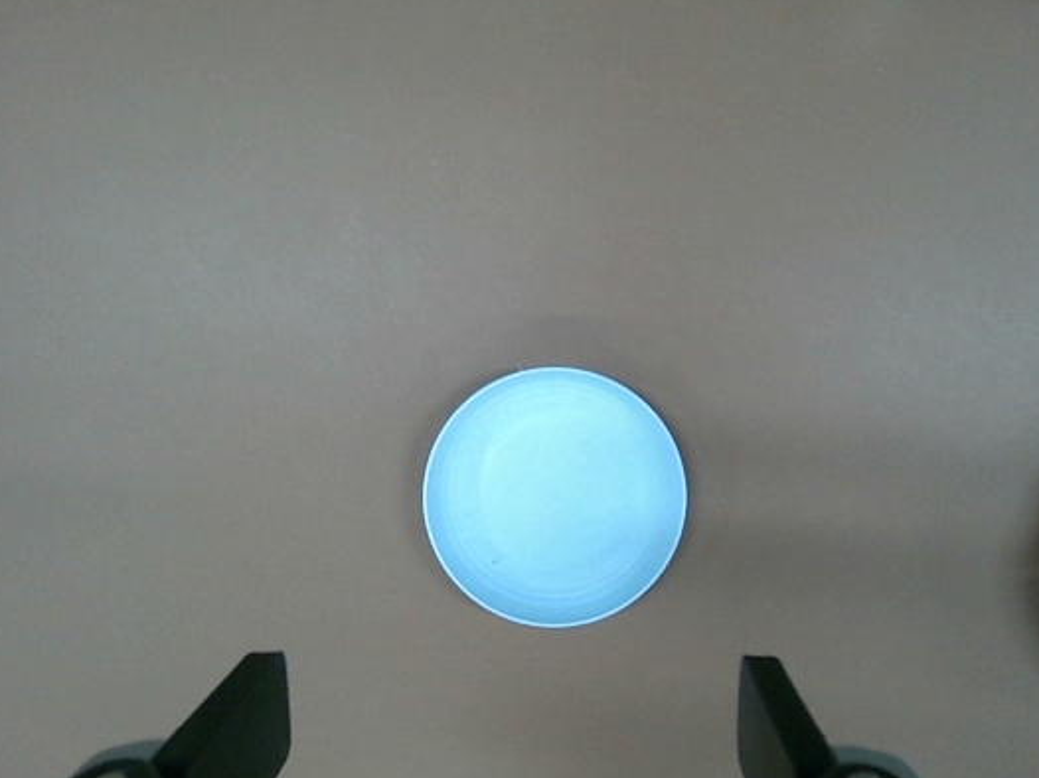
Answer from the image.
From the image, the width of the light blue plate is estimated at 200 millimetres.
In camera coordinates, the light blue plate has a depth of 594 millimetres.
